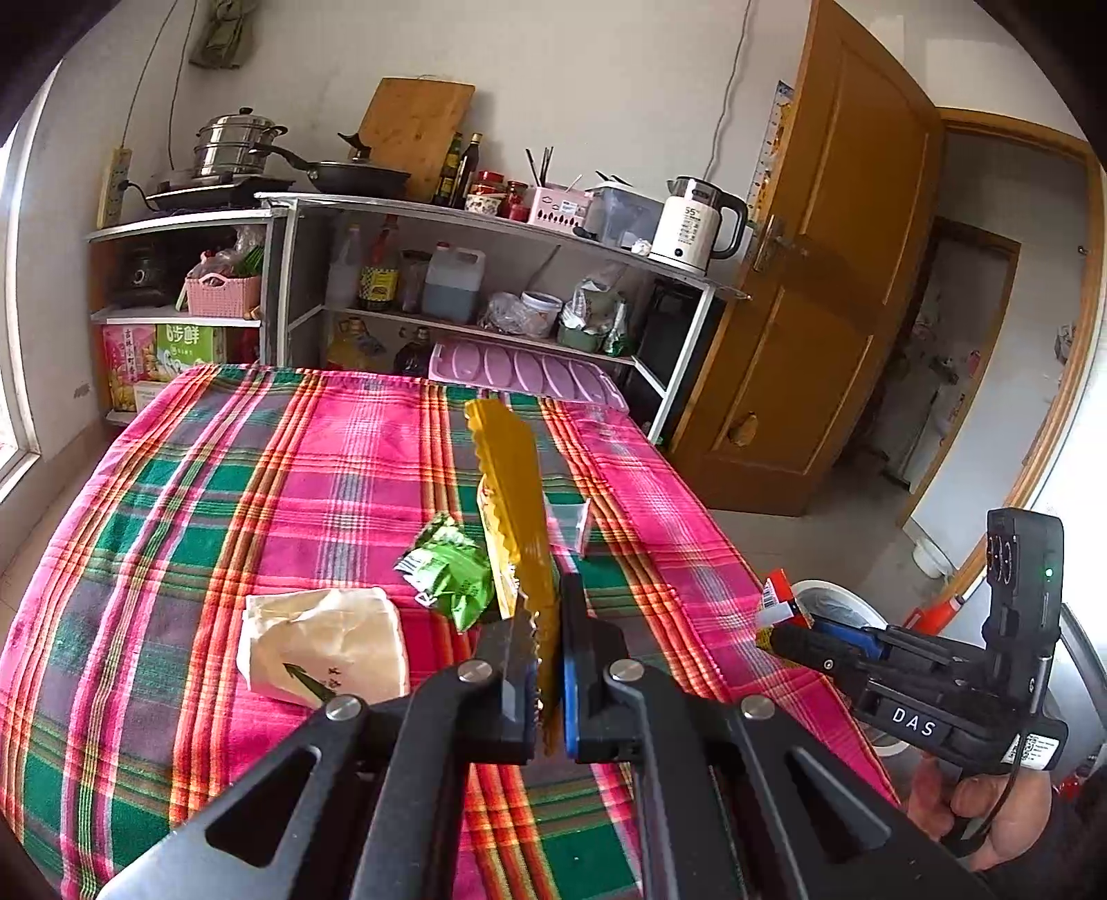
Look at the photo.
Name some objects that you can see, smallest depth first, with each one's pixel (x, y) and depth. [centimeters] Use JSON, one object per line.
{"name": "white paper bag", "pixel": [351, 641], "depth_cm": 17.3}
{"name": "pink plastic basket", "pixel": [212, 294], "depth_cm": 69.3}
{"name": "black frying pan", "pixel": [356, 176], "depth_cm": 74.3}
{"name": "white electric kettle", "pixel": [690, 222], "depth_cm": 81.6}
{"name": "pink plastic basket", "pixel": [552, 209], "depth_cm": 91.9}
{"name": "clear plastic container", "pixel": [619, 215], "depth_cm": 98.2}
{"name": "clear plastic container", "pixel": [414, 264], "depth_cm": 107.0}
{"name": "clear plastic container", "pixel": [454, 275], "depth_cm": 107.6}

